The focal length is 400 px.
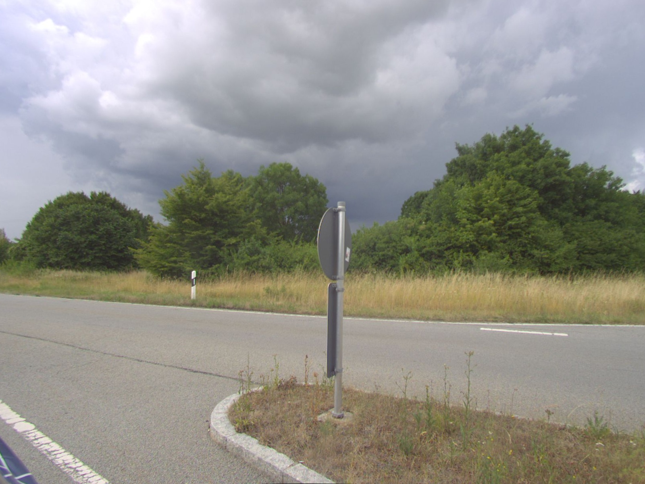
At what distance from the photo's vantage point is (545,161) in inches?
1000

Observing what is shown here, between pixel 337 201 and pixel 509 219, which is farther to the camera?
pixel 509 219

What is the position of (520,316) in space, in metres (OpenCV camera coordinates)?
(4.93, 1.82, 10.21)

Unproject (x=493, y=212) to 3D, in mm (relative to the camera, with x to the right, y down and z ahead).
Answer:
(9669, -1618, 23157)

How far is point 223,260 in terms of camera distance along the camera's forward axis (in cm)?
2036

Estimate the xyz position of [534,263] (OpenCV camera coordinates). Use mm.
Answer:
(11597, 1145, 22484)

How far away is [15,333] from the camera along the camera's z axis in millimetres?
7284

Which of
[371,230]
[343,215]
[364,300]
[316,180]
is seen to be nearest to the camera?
[343,215]

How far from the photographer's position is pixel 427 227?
23737 millimetres

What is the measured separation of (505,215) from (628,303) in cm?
1122

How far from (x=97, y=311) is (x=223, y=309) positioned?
11.0 feet

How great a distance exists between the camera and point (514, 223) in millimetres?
22381

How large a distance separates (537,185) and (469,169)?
4.81m

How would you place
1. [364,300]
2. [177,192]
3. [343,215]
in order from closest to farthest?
[343,215]
[364,300]
[177,192]

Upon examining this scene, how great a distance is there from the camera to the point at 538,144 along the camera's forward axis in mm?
26006

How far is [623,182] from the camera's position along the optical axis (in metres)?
25.6

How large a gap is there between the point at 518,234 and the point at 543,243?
1316 millimetres

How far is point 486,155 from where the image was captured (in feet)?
92.5

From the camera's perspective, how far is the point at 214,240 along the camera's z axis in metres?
21.0

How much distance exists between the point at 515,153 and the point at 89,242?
3237 cm

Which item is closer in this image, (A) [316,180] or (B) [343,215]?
(B) [343,215]

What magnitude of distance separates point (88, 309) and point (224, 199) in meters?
11.6

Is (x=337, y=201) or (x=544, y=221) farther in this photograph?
(x=544, y=221)
